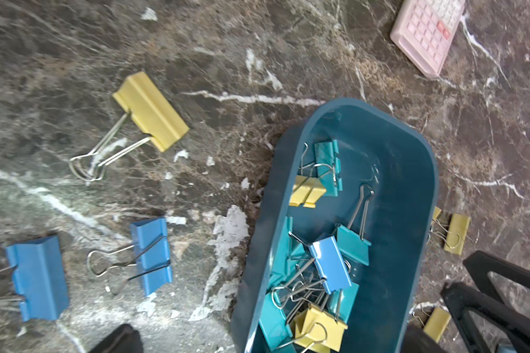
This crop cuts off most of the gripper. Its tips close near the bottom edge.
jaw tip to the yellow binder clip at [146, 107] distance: 16.6 cm
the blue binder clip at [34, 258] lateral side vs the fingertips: Left
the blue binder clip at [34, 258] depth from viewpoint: 17.7 cm
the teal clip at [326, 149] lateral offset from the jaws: Right: 5.8 cm
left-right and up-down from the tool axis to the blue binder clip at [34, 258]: Left: 15.3 cm and down: 3.1 cm
